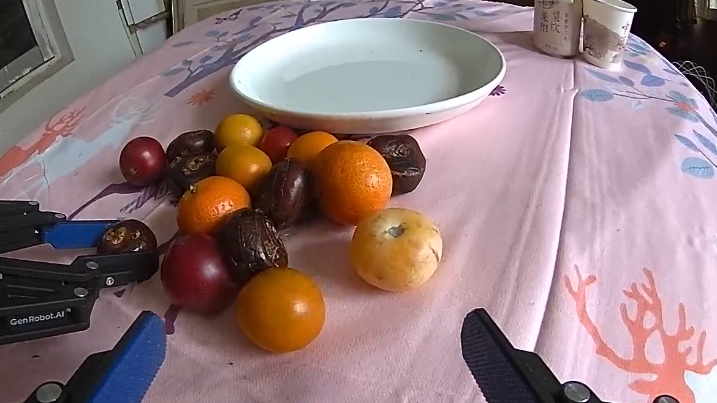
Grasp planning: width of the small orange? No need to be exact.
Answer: 38 millimeters
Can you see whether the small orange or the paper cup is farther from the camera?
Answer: the paper cup
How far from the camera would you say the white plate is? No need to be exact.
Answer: 237 millimeters
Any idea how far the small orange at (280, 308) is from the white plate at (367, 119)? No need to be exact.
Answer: 141 millimeters
